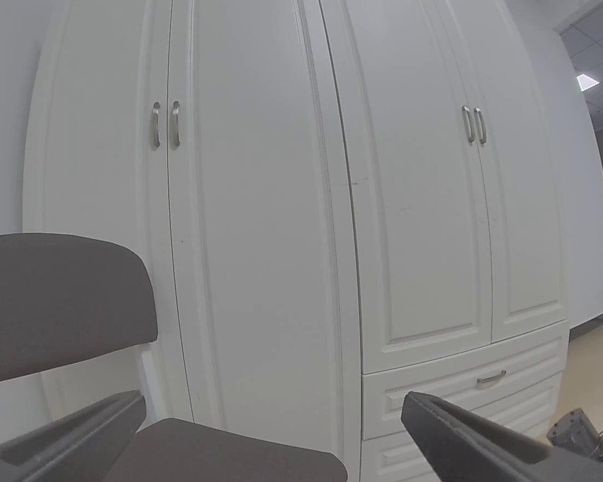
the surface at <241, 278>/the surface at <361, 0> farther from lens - The surface at <361, 0>.
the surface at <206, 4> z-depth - 60.4 centimeters.
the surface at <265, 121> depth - 61.3 centimeters.
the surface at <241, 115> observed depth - 60.4 centimeters.
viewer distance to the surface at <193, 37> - 59.5 centimeters.
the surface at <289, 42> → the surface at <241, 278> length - 58.8 centimeters.
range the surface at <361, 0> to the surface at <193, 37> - 48.4 centimeters.
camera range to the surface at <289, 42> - 63.3 centimeters.
